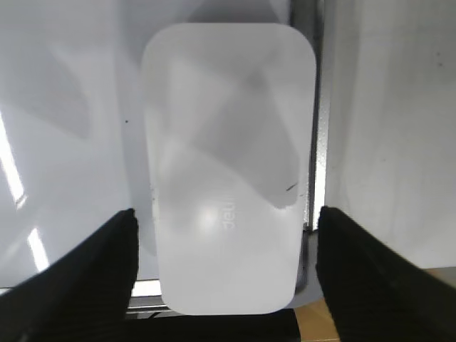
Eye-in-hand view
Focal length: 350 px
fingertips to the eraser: 0.1cm right, then 1.0cm up, then 3.0cm forward
